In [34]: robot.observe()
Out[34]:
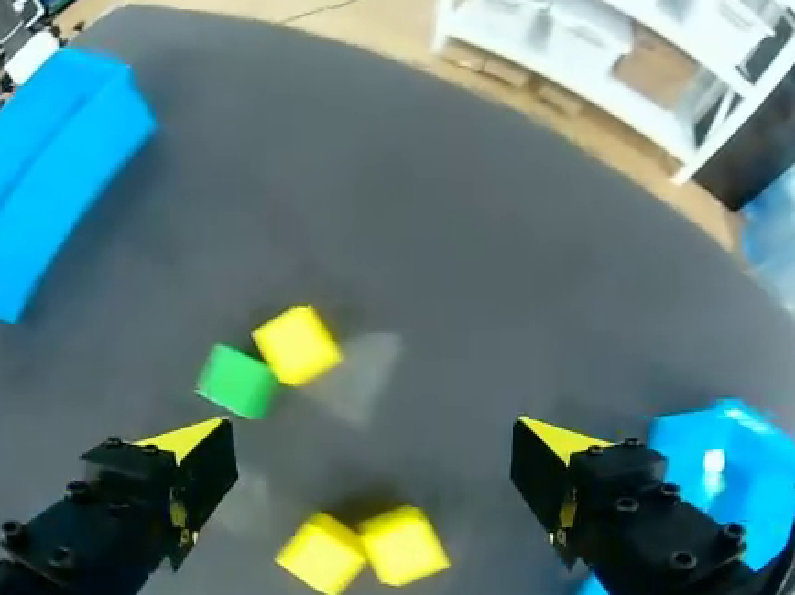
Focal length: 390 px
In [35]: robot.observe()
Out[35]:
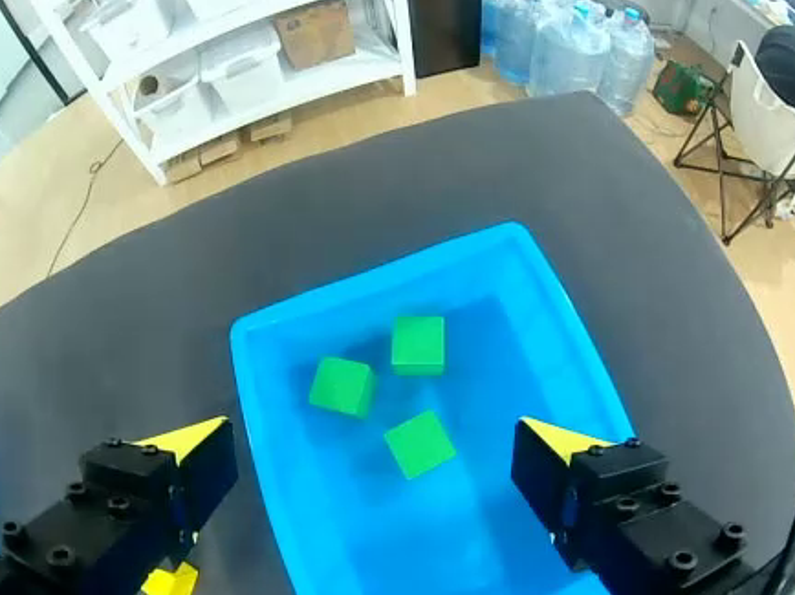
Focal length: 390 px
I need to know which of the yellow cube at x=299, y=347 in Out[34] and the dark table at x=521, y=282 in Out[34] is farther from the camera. the dark table
